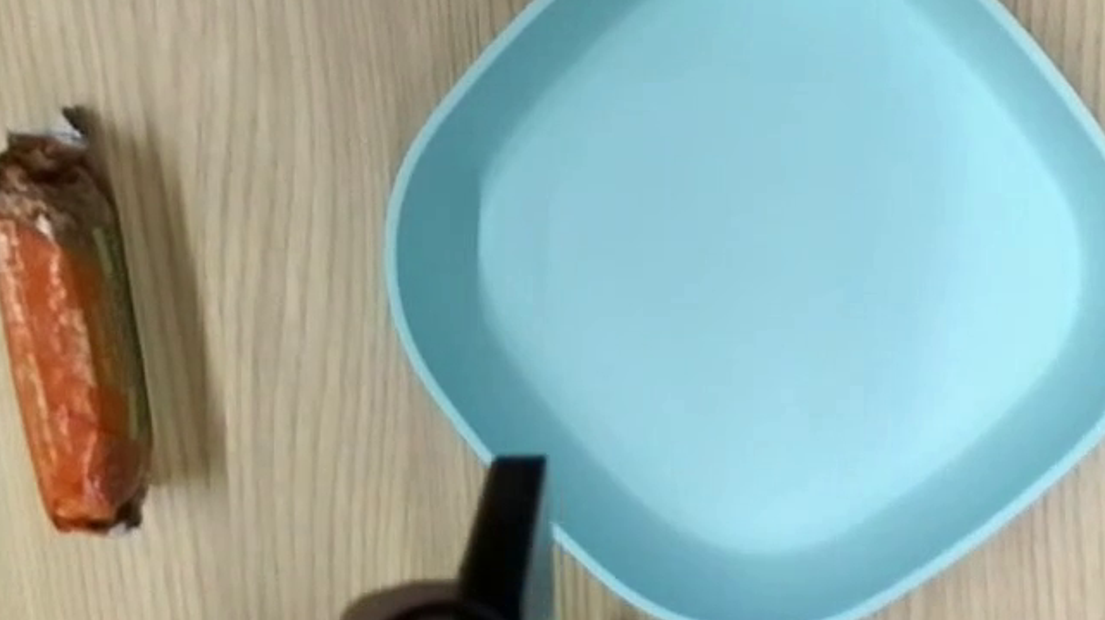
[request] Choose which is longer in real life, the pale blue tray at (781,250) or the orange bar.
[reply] the pale blue tray
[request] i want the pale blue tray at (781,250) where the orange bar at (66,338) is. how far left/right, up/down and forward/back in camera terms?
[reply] left 20.8cm, down 2.5cm and forward 0.3cm
